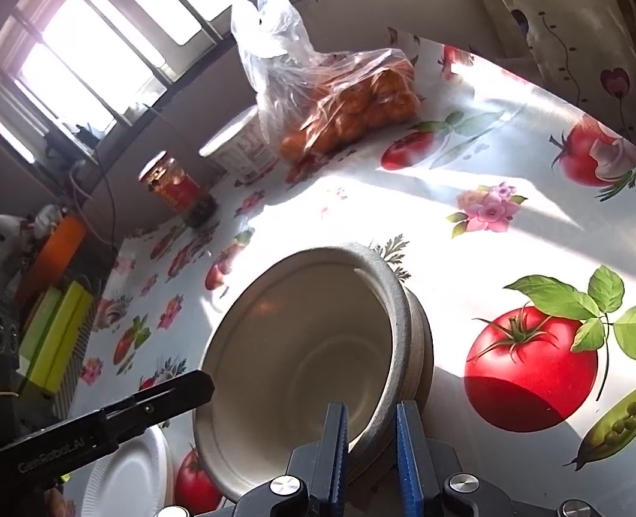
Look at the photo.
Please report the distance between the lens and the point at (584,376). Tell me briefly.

Roughly 12.9 centimetres from the viewpoint.

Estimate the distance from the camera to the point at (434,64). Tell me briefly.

That's 43.6 centimetres.

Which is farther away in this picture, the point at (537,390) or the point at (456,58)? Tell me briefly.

Farther: the point at (456,58)

